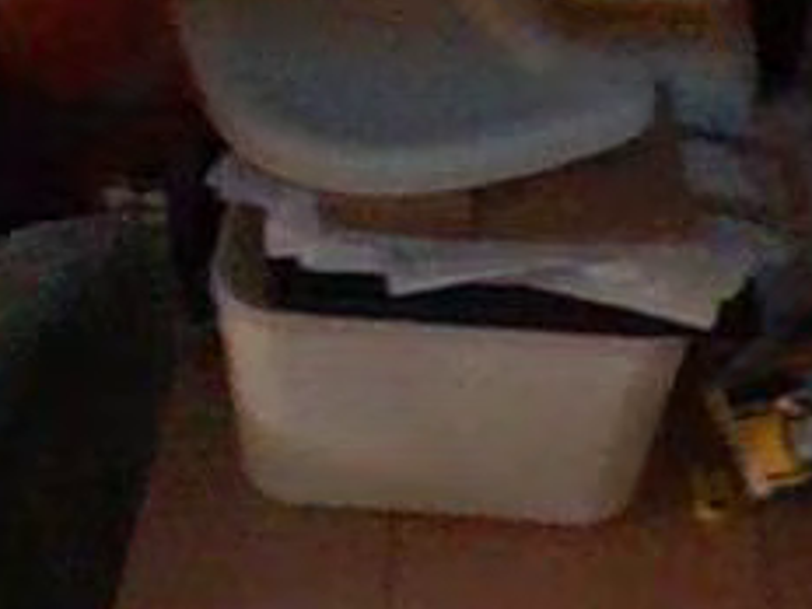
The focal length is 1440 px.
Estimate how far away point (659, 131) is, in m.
0.944
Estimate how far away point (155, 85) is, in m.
1.003
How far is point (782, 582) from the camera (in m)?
0.985
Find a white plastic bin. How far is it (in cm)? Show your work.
Position in the image: (383, 414)
Opposite edges: (226, 343), (642, 466)
Apparent span = sqrt((642 - 226)^2 + (466 - 343)^2) = 434 px
Physical span: about 28.8 cm
Depth = focal length * physical span / apparent span = 1440 * 28.8 / 434 = 95.6 cm
